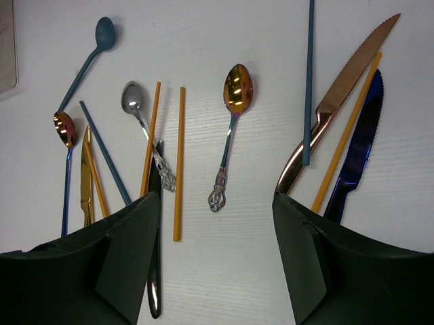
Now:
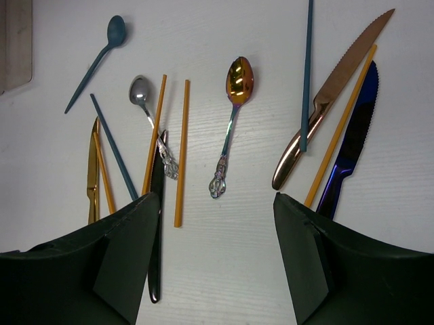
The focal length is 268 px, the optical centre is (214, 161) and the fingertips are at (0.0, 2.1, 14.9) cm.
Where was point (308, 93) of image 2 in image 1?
[310, 102]
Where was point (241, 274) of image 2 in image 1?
[243, 289]
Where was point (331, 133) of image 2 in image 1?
[334, 144]
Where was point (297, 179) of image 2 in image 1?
[300, 192]
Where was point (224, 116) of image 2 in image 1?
[222, 126]
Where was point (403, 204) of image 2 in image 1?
[408, 218]
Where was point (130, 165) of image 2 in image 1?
[125, 175]
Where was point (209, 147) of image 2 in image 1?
[207, 158]
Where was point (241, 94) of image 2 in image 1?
[240, 104]
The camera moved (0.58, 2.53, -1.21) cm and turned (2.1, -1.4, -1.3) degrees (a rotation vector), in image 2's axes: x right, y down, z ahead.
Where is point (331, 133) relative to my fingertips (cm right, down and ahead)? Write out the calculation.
Same point in image 1: (334, 144)
Lens distortion: small
Corrected for the turn = (334, 144) rotated by (-2.1, 1.4, 1.3) degrees = (342, 157)
Shift in y = 157 - 133 = 24 px
Pixels from centre = 157 - 161 = -4 px
Depth = (focal length × move down - pixels from centre × move ahead) / shift = (268 × 2.53 - (-4) × (-1.21)) / 24 = (678.04 - 4.84) / 24 = 673.2 / 24 = 28.1 cm
Right of the camera = (x - centre x) × depth / focal length = (331 - 214) × 28.1 / 268 = 12.3 cm
Down from the camera = (y - centre y) × depth / focal length = (133 - 161) × 28.1 / 268 = -2.9 cm
Offset = (right, down, depth) - fingertips = (12.3, -2.9, 28.1) - (0.0, 2.1, 14.9) = (12.3, -5.0, 13.2) cm
Between the fingers? no
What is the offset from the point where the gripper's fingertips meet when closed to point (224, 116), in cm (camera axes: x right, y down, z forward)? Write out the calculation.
Same point in image 1: (222, 126)
Lens distortion: small
Corrected for the turn = (222, 126) rotated by (-2.1, 1.4, 1.3) degrees = (229, 136)
Shift in y = 136 - 116 = 20 px
Pixels from centre = 136 - 161 = -25 px
Depth = (focal length × move down - pixels from centre × move ahead) / shift = (268 × 2.53 - (-25) × (-1.21)) / 20 = (678.04 - 30.25) / 20 = 647.79 / 20 = 32.4 cm
Right of the camera = (x - centre x) × depth / focal length = (224 - 214) × 32.4 / 268 = 1.2 cm
Down from the camera = (y - centre y) × depth / focal length = (116 - 161) × 32.4 / 268 = -5.4 cm
Offset = (right, down, depth) - fingertips = (1.2, -5.4, 32.4) - (0.0, 2.1, 14.9) = (1.2, -7.5, 17.5) cm
Between the fingers? no
